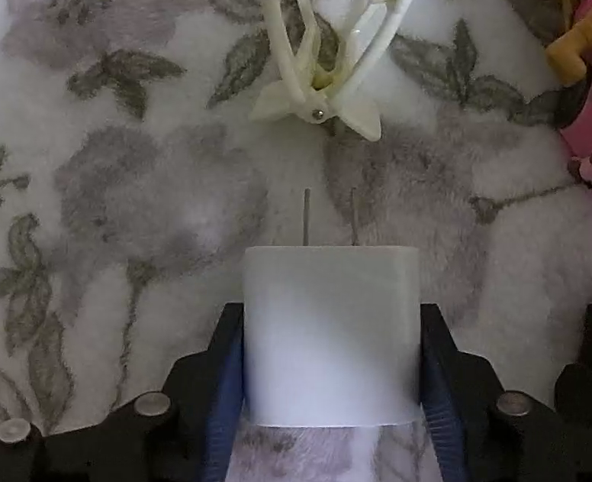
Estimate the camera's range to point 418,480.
About 12.7cm
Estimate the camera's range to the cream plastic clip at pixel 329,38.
About 13.3cm
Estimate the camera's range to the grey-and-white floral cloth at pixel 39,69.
About 13.3cm
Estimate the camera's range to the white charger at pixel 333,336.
About 10.4cm
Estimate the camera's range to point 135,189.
About 13.2cm
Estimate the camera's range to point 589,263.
About 12.9cm
